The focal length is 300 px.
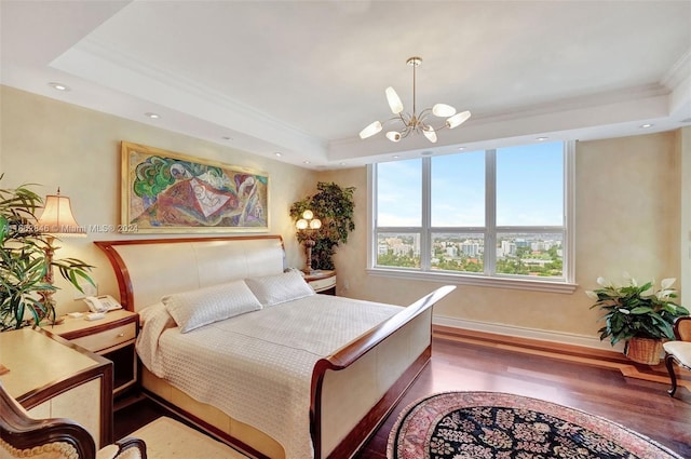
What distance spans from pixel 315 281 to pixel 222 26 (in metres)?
3.30

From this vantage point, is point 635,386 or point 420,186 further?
point 420,186

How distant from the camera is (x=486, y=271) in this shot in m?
4.19

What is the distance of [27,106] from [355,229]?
3940 millimetres

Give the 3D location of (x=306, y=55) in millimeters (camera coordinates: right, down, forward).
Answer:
(-299, -1318, 2273)

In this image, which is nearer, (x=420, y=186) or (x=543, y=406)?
(x=543, y=406)

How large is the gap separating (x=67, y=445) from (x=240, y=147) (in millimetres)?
3434

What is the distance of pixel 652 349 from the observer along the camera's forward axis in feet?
9.96

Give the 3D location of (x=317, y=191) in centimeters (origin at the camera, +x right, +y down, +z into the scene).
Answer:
(-48, -66, 521)

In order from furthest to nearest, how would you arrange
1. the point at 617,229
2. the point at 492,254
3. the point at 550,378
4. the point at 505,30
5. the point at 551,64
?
the point at 492,254 > the point at 617,229 > the point at 550,378 > the point at 551,64 > the point at 505,30

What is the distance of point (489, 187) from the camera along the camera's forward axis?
4.14 m

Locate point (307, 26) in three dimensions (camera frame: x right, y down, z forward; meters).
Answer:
(-0.25, -1.32, 1.95)

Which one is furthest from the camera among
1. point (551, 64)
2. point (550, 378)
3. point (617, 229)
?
point (617, 229)

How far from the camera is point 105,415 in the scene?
159cm

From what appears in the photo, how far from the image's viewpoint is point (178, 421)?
2.20 metres

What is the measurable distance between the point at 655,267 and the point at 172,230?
5223 millimetres

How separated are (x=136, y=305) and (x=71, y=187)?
3.66 ft

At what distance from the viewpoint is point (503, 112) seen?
3.37 m

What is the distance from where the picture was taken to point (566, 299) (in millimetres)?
3678

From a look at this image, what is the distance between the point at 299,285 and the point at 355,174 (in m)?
2.30

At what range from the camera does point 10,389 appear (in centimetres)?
133

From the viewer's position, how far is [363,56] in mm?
2285
